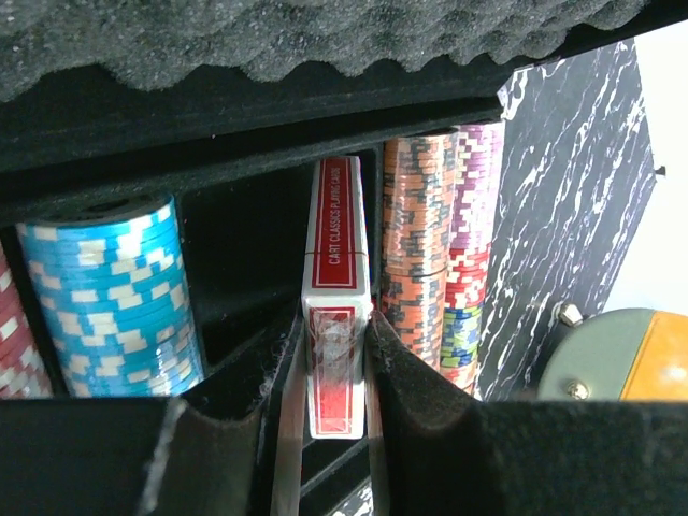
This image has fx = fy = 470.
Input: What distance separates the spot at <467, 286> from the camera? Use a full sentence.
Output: The picture puts the spot at <467, 286> at a depth of 26.6 cm.
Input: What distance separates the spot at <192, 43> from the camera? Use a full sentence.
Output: The picture puts the spot at <192, 43> at a depth of 10.4 cm.
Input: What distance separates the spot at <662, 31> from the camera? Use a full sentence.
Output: The picture puts the spot at <662, 31> at a depth of 48.8 cm.
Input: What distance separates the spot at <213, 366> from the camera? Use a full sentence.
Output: The picture puts the spot at <213, 366> at a depth of 18.1 cm.
